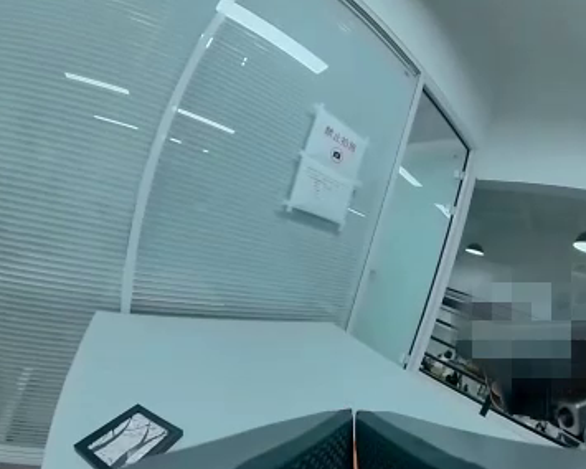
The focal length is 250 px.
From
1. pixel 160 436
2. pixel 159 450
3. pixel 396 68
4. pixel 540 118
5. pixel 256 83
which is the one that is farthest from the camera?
pixel 540 118

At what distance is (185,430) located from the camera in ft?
1.212

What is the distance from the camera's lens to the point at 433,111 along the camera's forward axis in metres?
1.585

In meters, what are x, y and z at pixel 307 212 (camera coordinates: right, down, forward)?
(0.065, -0.101, 1.140)

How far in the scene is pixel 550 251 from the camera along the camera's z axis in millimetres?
3122

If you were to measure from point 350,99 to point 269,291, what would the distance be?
38.92 inches

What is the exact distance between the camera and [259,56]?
0.944 meters

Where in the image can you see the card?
(127,438)

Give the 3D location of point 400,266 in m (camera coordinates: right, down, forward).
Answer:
(0.753, 0.216, 1.640)

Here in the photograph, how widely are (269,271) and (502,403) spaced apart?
39.12 inches

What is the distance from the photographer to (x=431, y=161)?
165.1 centimetres

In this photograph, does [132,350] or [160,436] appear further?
[132,350]

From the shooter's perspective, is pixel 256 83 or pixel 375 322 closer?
pixel 256 83

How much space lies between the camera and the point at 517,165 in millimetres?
1597

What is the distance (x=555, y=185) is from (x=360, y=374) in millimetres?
2108

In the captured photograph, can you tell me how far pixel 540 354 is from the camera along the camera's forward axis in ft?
0.318

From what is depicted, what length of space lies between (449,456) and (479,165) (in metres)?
2.564

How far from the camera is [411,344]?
185.6 cm
